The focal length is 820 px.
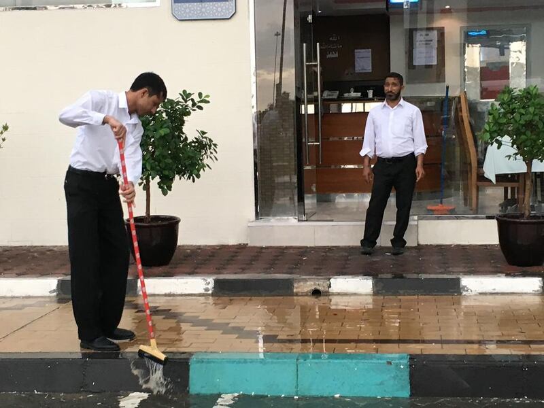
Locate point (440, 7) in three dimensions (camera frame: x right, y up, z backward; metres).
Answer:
(1.98, 2.31, -9.59)

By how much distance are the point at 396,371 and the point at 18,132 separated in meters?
6.09

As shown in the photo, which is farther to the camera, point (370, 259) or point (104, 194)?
point (370, 259)

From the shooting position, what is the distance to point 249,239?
905 centimetres

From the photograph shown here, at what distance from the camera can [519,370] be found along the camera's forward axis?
4.66 metres

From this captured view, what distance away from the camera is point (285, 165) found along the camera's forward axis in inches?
359

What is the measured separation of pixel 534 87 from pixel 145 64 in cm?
424

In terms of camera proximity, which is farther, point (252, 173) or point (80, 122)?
point (252, 173)

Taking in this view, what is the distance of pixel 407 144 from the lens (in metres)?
8.06

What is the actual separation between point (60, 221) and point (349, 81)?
7404 millimetres

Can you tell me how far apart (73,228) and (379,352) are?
2.07 metres

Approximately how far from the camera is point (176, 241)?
7.96m

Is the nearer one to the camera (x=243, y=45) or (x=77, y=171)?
(x=77, y=171)

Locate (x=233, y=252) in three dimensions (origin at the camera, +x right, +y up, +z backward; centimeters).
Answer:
(-41, -52, -872)

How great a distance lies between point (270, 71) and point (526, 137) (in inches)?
120

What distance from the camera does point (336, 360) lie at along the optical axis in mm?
4820

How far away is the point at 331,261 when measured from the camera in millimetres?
7996

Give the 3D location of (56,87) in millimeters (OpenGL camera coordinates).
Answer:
(-2440, 1322, -9242)

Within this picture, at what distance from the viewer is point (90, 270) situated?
17.1ft

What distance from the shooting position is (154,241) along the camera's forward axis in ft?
25.3

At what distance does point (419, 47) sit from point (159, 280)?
15.1ft
